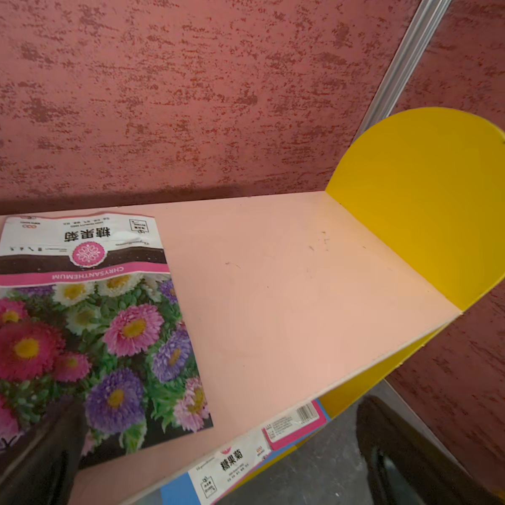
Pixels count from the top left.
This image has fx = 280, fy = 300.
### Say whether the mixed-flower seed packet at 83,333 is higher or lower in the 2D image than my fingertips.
The mixed-flower seed packet at 83,333 is higher in the 2D image.

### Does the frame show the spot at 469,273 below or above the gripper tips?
The spot at 469,273 appears above the gripper tips in the frame.

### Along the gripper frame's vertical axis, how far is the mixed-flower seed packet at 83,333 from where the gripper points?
You'd move 1.1 inches down.

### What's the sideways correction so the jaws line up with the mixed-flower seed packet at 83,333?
3.1 inches to the left, approximately.

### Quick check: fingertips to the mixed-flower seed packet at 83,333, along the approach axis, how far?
Approximately 2.5 inches.

